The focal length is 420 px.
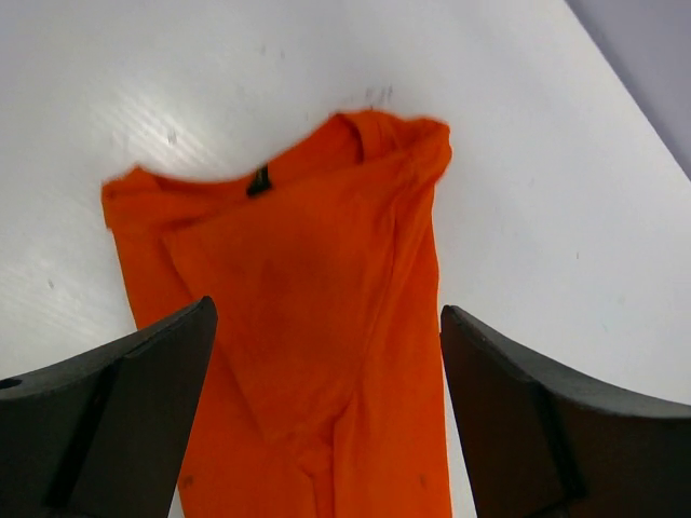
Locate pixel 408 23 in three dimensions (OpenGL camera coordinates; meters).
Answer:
(0.047, 0.172, -0.302)

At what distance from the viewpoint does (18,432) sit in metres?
0.060

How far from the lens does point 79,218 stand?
0.254m

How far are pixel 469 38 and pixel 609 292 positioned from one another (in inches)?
11.08

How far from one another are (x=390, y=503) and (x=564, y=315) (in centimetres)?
23.6

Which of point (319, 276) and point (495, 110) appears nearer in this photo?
point (319, 276)

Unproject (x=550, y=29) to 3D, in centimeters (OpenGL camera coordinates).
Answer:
(16.9, 19.1, -34.3)

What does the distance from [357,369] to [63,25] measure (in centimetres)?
29.3

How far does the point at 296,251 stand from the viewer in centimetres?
30.1

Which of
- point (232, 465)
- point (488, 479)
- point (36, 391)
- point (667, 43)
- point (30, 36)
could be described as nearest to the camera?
point (36, 391)

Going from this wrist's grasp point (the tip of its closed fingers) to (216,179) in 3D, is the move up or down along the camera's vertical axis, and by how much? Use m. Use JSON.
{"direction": "up", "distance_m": 0.072}

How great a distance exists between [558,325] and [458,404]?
0.325m

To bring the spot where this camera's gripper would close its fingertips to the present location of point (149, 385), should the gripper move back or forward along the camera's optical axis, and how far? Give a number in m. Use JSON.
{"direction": "back", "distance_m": 0.050}

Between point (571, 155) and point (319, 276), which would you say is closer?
point (319, 276)

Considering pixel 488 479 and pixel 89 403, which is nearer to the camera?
pixel 89 403

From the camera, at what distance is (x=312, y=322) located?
0.313m

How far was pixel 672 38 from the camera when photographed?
32.0 cm

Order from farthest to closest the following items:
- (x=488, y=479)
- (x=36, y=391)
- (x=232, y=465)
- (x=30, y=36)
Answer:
(x=232, y=465), (x=30, y=36), (x=488, y=479), (x=36, y=391)

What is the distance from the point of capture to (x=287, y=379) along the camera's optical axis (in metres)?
0.312

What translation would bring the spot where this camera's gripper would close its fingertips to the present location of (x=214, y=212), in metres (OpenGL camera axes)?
(-0.079, 0.050, -0.128)

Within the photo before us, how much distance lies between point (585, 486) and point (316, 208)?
0.824 ft

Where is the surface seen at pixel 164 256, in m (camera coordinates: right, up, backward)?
(-0.115, 0.004, -0.271)

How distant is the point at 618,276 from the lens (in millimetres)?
418

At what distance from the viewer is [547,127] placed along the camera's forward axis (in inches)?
14.13

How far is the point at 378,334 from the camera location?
0.335 meters

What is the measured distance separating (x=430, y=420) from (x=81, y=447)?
0.334m

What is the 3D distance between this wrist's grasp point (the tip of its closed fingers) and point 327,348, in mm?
178
